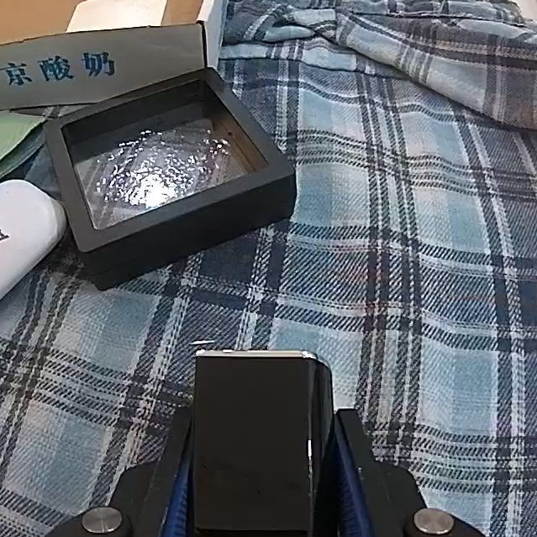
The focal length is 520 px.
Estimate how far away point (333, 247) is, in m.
0.16
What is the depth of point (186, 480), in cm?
9.4
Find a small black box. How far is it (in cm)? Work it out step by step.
Pixel: (165, 171)
Endpoints: (65, 210), (265, 132)
Apparent span = sqrt((265 - 65)^2 + (210 - 132)^2) = 215 px
Real span ≈ 6.7 cm
Distance from the camera = focal length * real span / apparent span = 520 * 6.7 / 215 = 16.2 cm
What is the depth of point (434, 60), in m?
0.21
